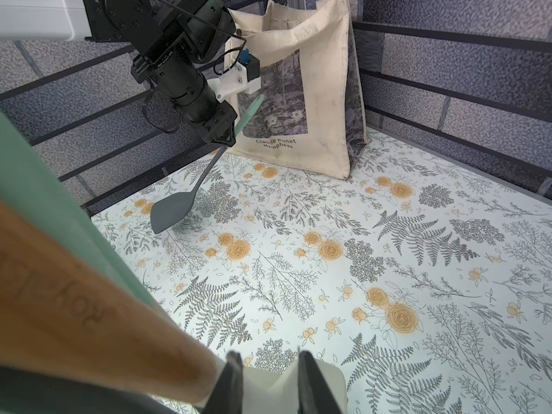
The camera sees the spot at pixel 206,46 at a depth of 0.35 metres.
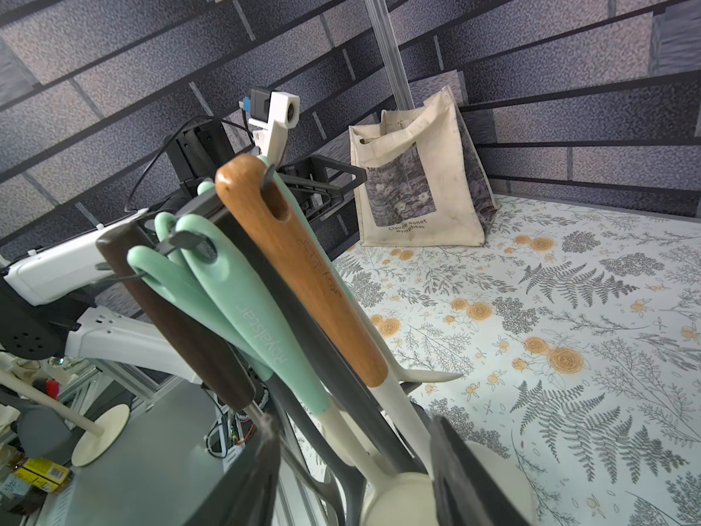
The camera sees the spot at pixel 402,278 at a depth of 0.68 metres.
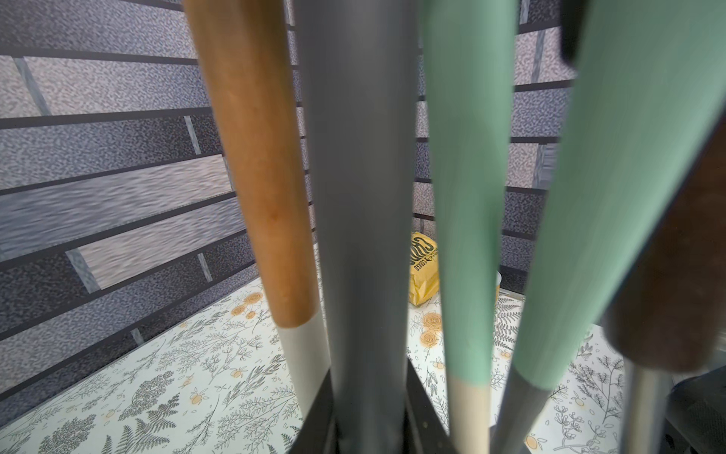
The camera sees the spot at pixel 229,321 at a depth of 0.52 metres.
